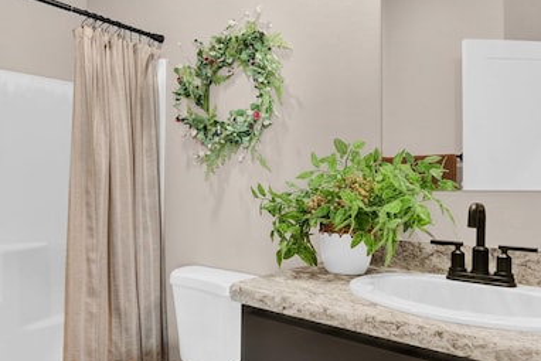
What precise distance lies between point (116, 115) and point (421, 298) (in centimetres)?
137

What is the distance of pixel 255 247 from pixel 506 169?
2.94ft

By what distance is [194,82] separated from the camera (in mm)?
1973

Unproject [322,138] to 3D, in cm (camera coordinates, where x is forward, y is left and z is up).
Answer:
(164, -18, 15)

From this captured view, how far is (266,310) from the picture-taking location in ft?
3.44

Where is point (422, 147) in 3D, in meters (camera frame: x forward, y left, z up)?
(1.43, -0.45, 0.10)

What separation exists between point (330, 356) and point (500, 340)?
0.31 m

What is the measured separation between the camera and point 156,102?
6.92ft

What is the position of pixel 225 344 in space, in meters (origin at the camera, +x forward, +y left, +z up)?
(1.59, 0.17, -0.60)

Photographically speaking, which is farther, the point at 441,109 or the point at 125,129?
the point at 125,129

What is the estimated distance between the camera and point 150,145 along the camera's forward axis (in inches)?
79.8

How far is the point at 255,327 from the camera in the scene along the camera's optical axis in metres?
1.06

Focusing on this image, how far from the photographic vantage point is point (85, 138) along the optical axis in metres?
1.77

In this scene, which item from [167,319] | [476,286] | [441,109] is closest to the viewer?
[476,286]

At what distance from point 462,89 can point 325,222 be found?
556 millimetres

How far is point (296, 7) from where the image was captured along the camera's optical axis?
1.72 m

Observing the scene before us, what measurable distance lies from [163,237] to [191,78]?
2.57 feet

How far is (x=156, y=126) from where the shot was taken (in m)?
2.10

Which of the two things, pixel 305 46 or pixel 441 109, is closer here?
pixel 441 109

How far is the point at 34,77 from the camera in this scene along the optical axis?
228 cm

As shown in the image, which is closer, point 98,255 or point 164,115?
point 98,255

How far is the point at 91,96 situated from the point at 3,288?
46.8 inches

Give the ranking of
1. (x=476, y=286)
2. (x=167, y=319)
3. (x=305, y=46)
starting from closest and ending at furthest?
(x=476, y=286)
(x=305, y=46)
(x=167, y=319)
